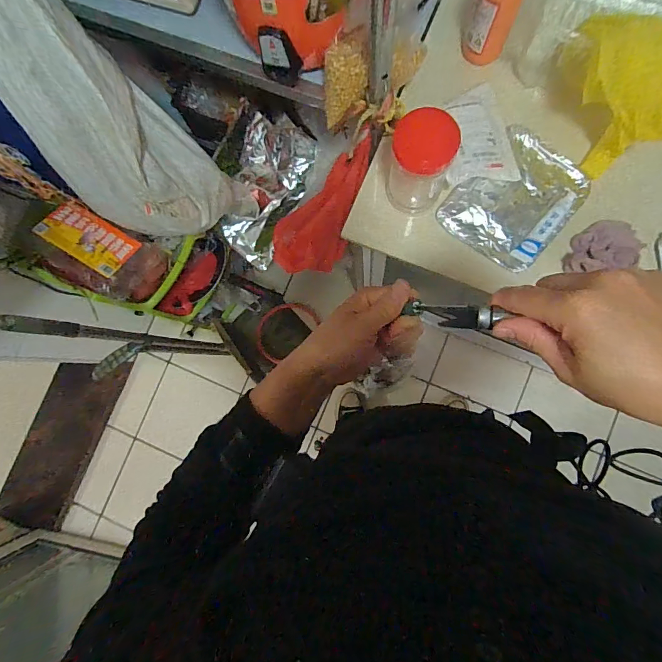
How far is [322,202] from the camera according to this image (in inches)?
31.35

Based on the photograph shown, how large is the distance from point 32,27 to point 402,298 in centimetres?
64.0

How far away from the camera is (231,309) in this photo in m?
1.345

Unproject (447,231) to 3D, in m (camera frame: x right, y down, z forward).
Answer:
(0.192, -0.164, 0.632)

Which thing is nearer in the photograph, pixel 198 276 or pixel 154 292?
pixel 154 292

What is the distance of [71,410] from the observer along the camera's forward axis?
1.385 metres

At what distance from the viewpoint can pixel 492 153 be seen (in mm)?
608

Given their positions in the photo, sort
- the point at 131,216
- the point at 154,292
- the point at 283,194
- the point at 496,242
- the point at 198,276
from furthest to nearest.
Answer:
the point at 198,276 → the point at 283,194 → the point at 154,292 → the point at 131,216 → the point at 496,242

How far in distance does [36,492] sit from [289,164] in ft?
4.721

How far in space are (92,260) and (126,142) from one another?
264mm

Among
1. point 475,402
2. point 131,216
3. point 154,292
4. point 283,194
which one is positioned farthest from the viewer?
point 475,402

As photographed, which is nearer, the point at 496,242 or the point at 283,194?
the point at 496,242

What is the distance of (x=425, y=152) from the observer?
51.7 centimetres

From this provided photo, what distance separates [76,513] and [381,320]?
156.0 cm

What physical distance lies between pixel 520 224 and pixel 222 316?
993 mm

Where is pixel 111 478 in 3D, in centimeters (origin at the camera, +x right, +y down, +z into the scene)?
(-80.3, 53.9, 140.5)

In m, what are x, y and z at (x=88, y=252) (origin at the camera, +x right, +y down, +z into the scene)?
(-0.483, -0.157, 0.767)

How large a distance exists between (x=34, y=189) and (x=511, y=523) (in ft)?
2.926

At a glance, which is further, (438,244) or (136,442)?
(136,442)

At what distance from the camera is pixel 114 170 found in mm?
678

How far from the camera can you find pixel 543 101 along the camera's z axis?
2.152 feet

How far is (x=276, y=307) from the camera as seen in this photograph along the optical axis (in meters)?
1.441

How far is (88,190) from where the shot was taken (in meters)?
0.700
